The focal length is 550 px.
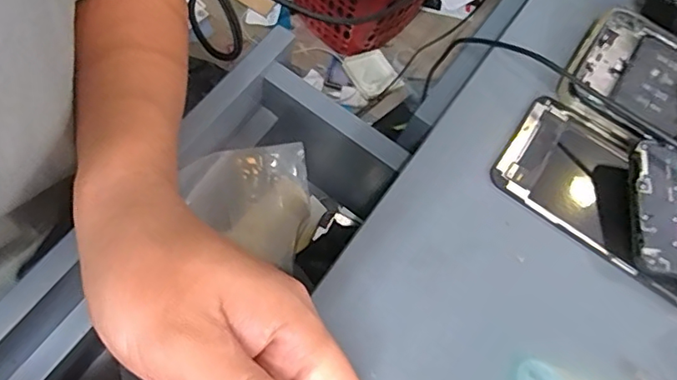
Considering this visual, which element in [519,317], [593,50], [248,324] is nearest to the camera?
[248,324]

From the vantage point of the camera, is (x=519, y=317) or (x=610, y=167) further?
(x=610, y=167)

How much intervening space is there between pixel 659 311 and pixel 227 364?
242 millimetres

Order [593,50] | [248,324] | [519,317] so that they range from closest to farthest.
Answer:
[248,324] → [519,317] → [593,50]

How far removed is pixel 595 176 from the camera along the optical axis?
372 mm

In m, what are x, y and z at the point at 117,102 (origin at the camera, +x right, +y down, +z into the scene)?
(-0.115, -0.046, 0.269)

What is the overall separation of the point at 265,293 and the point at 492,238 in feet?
0.512

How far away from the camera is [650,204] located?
1.036 ft

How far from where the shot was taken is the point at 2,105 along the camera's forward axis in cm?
23.1

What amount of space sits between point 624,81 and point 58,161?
341 millimetres

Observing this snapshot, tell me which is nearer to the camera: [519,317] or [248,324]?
[248,324]

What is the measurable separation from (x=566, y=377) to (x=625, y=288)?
0.064 metres

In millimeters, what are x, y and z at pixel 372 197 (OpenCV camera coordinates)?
(25, 4, 436)

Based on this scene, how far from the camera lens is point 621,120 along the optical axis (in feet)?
1.123

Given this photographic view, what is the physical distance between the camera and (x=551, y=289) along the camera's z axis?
31.0 centimetres

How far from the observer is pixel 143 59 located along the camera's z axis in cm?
30.3

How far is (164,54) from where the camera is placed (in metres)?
0.318

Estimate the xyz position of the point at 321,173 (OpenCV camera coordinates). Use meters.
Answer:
(-0.016, -0.015, 0.462)

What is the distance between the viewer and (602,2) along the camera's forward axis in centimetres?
39.4

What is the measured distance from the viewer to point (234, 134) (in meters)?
0.417

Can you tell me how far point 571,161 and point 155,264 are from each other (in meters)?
0.291

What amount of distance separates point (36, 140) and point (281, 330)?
0.524 ft

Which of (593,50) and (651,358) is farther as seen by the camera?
(593,50)
